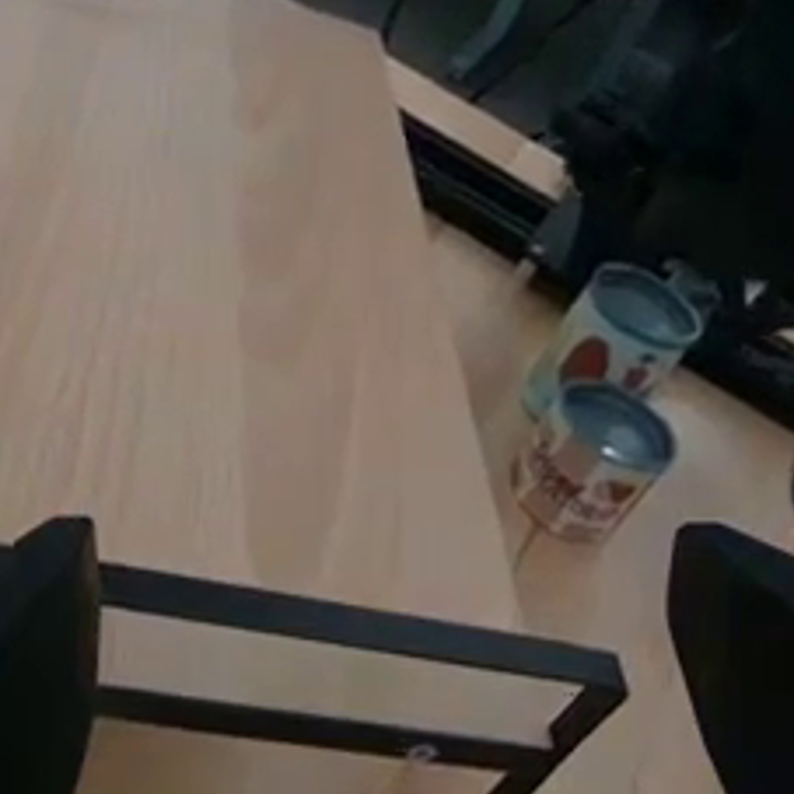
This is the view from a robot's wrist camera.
The real width of the can at [592, 459] is roughly 0.081 metres.
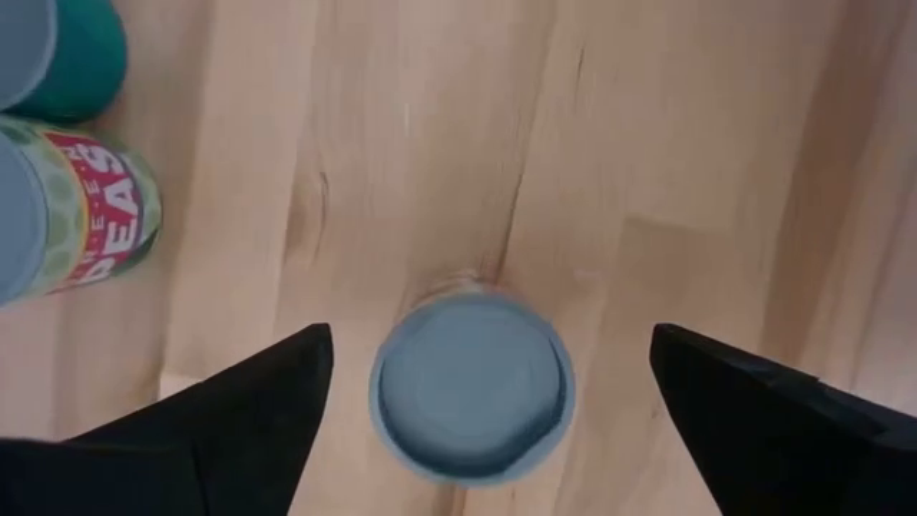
The real width of the low grey-lidded can at [473, 389] is roughly 0.061 metres.
